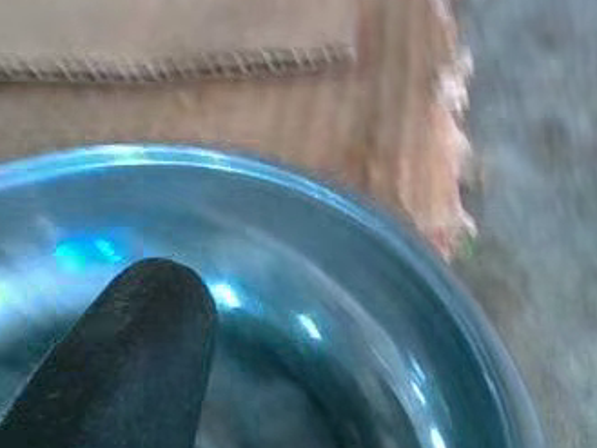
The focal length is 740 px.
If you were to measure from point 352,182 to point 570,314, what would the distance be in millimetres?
65

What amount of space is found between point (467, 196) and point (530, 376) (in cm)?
5.6

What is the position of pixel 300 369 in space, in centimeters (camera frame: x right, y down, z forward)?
(0.1, 3.1, 15.7)

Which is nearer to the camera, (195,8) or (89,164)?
(89,164)

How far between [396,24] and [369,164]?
6.2 centimetres

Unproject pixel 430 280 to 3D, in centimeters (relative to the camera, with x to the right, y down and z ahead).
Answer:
(2.5, 1.1, 14.0)

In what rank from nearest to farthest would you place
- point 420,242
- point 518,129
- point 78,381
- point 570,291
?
point 78,381, point 420,242, point 570,291, point 518,129

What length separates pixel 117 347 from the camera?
0.080 metres

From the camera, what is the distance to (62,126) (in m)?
0.222

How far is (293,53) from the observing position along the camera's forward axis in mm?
229

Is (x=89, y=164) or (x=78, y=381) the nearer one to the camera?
(x=78, y=381)

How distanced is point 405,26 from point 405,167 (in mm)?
62

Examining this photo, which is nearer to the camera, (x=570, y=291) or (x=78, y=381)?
(x=78, y=381)

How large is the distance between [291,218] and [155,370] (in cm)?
8.3

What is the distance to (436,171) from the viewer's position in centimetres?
19.9

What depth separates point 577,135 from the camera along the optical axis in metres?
0.212

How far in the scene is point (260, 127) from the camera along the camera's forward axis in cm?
21.2

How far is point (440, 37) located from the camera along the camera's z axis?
0.236 metres

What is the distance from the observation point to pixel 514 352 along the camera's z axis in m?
0.168

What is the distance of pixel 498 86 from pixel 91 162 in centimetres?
12.8

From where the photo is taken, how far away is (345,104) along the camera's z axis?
0.214 meters

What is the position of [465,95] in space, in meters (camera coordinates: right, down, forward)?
(0.052, -0.040, 0.227)

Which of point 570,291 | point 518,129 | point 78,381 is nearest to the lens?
point 78,381
